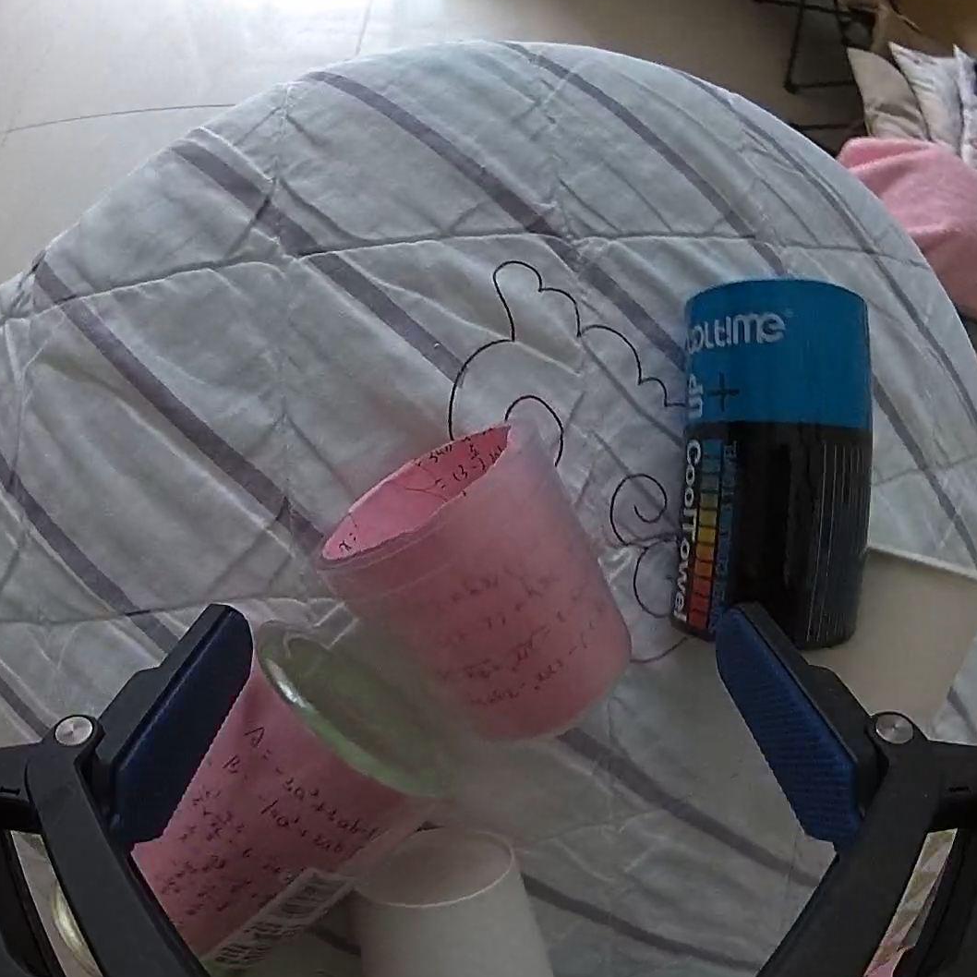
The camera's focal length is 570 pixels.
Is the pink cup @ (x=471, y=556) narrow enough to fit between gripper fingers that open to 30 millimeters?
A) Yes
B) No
B) No
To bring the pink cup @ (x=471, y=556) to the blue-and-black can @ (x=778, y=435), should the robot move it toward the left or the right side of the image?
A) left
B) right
B) right
